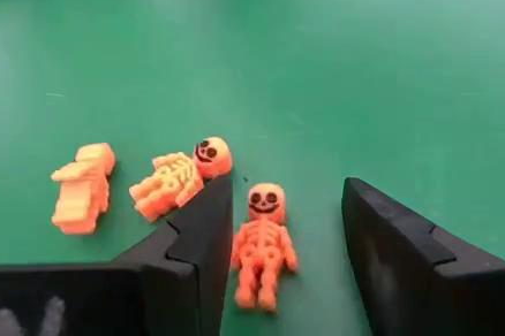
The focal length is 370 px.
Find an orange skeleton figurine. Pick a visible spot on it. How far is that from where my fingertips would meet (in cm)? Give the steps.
Where the fingertips would meet: pixel (287, 193), depth ≈ 10.9 cm
Orange skeleton figurine: pixel (263, 250), depth ≈ 10.5 cm
Forward = object depth - fingertip depth = 10.5 - 10.9 = -0.4 cm
Right of the fingertips ≈ -0.7 cm
Down from the fingertips ≈ 1.5 cm
Straight-line distance = √(forward² + right² + down²) = √((-0.4)² + (-0.7)² + 1.5²) = 1.7 cm
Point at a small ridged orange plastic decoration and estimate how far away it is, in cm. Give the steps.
Location: (165, 191)
Edge pixels: (138, 210), (192, 160)
Size in pixels = √((192 - 138)² + (210 - 160)²) = 74 px
True size ≈ 2.3 cm
Distance from the camera = focal length × true size / size in pixels = 370 × 2.3 / 74 = 11.5 cm
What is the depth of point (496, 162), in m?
0.121
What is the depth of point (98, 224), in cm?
12.9
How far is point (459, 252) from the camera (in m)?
0.063
